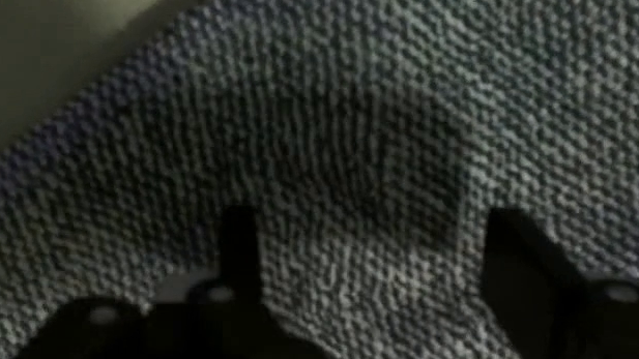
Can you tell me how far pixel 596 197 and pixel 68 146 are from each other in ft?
0.422

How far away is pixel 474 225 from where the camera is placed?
0.191 m

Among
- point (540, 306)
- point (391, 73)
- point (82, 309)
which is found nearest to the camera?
point (82, 309)

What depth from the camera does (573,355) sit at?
0.132 metres

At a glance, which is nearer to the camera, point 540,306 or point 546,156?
point 540,306

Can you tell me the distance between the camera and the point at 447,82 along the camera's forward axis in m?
0.181

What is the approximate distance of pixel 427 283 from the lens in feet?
0.634

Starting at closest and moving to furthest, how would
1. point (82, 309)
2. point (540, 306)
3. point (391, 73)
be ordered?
point (82, 309) → point (540, 306) → point (391, 73)

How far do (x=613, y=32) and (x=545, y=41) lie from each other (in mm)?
16

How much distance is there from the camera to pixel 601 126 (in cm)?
19.1

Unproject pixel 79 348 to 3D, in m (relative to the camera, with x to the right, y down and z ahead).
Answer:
(-0.034, 0.024, 0.105)

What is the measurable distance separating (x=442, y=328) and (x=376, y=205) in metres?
0.037

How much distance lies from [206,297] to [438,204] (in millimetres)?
81

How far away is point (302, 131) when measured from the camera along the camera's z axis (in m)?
0.180

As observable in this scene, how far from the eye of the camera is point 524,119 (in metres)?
0.187

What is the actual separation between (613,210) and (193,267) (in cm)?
10.4

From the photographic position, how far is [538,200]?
0.192m

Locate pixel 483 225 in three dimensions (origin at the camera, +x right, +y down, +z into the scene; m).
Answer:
(0.040, 0.011, 0.191)

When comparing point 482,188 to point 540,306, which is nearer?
point 540,306

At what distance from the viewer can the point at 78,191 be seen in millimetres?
179

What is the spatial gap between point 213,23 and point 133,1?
19 mm

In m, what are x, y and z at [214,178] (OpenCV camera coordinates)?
(-0.025, 0.000, 0.181)

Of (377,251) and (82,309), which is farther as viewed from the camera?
(377,251)
